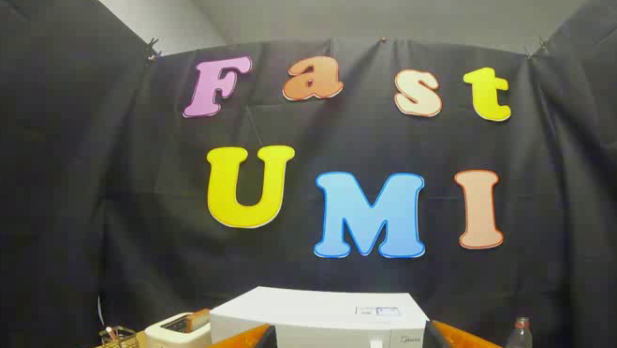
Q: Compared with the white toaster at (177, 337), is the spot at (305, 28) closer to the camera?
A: no
